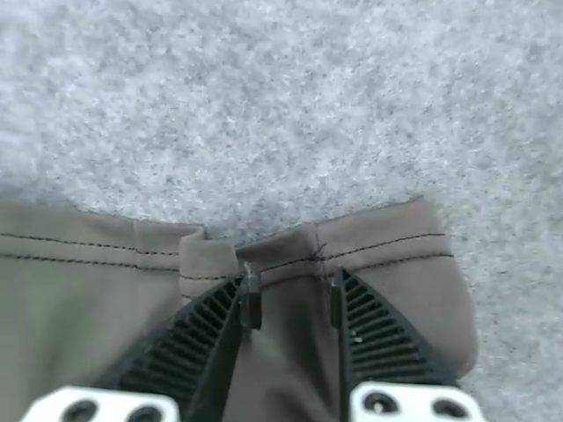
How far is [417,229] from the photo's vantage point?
13.3 cm

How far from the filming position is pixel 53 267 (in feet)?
0.435

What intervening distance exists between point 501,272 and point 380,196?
0.192 ft

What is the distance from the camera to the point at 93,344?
0.135 meters

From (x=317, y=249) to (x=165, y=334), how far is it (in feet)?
0.194

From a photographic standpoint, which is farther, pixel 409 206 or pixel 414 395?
pixel 409 206

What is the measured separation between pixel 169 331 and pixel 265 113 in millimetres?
70

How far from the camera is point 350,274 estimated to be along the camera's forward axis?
11.9 cm

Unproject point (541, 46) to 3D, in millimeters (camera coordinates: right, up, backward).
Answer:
(81, 48, -119)

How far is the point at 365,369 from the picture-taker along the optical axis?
0.085 meters

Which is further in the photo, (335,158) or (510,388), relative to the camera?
(510,388)

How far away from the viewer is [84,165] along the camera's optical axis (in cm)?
13.2

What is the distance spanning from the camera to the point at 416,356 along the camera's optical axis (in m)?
0.087

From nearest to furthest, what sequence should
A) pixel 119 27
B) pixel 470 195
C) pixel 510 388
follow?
pixel 119 27 < pixel 470 195 < pixel 510 388

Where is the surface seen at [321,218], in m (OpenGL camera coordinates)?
(0.017, -0.004, -0.138)

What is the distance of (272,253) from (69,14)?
9.4cm

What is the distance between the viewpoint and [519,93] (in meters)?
0.125

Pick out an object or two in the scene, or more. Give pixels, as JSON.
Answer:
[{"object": "stitched hem", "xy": [369, 251]}]
